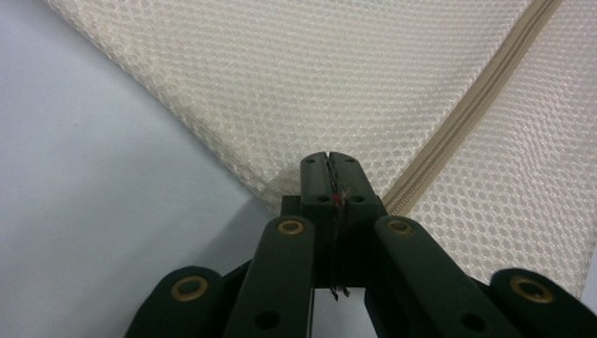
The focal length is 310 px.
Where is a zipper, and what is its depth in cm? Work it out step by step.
Location: (472, 90)
Edges: (463, 96), (483, 111)
Size in pixels = sqrt((483 - 463)^2 + (111 - 96)^2) = 25 px
Actual size: about 1.2 cm
Depth = focal length * actual size / size in pixels = 310 * 1.2 / 25 = 14.9 cm
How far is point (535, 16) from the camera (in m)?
0.172
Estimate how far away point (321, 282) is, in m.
0.079
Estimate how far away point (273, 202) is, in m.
0.104
